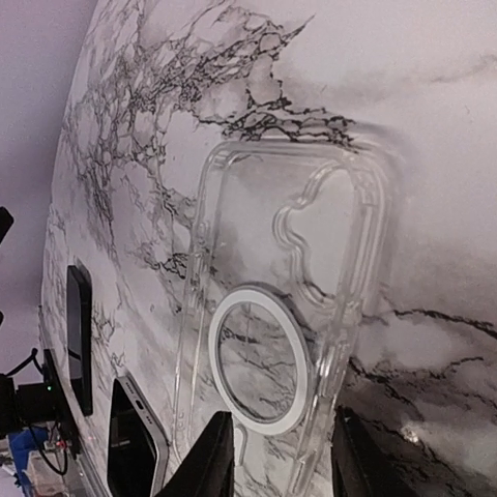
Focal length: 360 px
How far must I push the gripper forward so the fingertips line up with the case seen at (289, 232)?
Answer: about 4.5cm
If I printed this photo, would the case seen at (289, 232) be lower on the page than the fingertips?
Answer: no
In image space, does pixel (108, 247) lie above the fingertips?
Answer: yes
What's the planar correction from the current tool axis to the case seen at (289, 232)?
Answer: right by 0.2cm, up by 4.1cm
